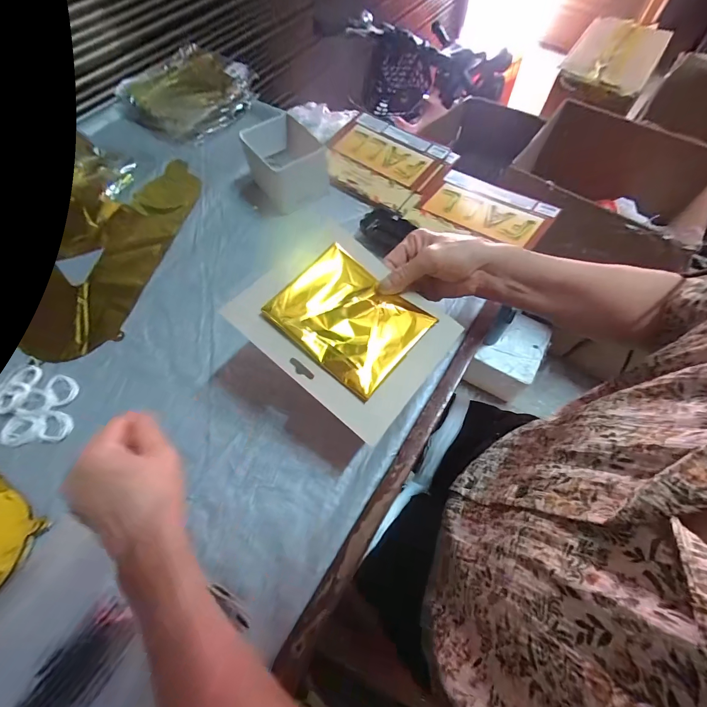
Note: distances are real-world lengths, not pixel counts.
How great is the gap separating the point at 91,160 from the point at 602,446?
830 mm

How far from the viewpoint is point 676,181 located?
1167 mm

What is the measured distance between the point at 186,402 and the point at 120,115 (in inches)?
25.97

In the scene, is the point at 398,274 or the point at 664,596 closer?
the point at 664,596

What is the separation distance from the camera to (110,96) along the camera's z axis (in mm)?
658

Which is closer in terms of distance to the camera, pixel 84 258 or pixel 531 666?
pixel 531 666

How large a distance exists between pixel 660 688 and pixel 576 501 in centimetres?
9.7

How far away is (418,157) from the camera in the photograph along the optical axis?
22.21 inches

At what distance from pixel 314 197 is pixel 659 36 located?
1.568 m

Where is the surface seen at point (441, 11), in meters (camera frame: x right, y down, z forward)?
(0.476, -1.852, 1.782)

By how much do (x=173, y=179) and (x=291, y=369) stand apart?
50.9cm

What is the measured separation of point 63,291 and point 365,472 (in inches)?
20.29

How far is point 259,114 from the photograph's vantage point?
0.665 meters

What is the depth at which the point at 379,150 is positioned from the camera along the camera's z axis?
57.9cm

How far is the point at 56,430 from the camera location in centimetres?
39.0

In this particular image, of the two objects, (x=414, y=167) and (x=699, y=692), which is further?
(x=414, y=167)

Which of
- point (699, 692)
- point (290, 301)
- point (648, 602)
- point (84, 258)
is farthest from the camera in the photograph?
point (84, 258)

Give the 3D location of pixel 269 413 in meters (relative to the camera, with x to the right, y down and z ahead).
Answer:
(-0.101, 0.072, 0.394)

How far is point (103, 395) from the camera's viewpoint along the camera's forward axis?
1.365 feet

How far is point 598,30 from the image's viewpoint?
1.233 m

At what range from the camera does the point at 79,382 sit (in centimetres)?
42.0

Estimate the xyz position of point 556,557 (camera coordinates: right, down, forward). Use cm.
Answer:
(12.6, 12.6, 20.4)

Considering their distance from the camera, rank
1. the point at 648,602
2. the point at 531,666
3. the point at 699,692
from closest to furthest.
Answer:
the point at 699,692 < the point at 648,602 < the point at 531,666
